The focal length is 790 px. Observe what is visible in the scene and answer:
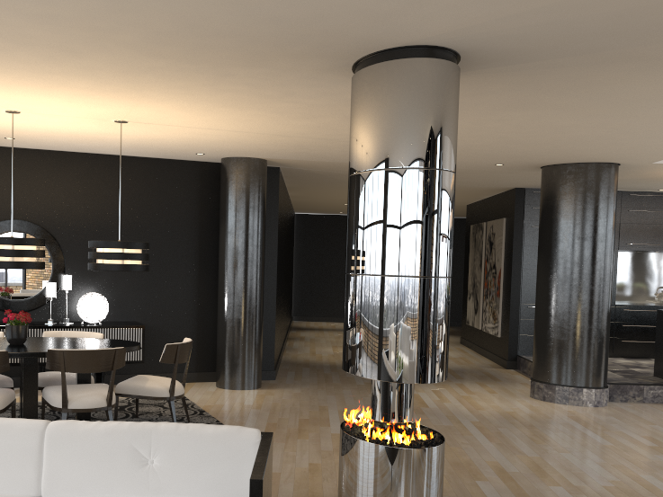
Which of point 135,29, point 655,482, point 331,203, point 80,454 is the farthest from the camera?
point 331,203

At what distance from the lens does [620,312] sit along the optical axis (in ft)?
39.6

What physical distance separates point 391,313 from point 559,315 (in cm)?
527

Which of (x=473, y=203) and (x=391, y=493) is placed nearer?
(x=391, y=493)

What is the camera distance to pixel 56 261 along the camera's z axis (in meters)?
9.06

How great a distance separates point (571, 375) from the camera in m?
9.04

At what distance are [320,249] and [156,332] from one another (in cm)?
1086

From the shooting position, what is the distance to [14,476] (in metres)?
3.39

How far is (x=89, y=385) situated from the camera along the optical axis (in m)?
6.60

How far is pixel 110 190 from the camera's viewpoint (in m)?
9.34

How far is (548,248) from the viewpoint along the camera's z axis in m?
9.32

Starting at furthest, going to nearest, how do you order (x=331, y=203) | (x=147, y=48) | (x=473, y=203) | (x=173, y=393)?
(x=331, y=203) → (x=473, y=203) → (x=173, y=393) → (x=147, y=48)

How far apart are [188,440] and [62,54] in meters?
2.57

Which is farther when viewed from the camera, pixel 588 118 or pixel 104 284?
pixel 104 284

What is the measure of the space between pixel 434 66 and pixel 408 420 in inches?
77.0

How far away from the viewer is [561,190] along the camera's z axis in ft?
30.2

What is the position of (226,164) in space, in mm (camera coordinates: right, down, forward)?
(-1237, -976, 9376)

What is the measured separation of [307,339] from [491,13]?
12.2 m

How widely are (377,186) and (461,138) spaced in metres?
3.29

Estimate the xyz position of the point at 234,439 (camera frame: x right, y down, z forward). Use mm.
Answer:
(-431, 850, 3461)

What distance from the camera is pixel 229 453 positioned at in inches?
135

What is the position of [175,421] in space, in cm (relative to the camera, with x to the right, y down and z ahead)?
(-137, 152, 686)

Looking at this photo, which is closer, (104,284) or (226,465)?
(226,465)
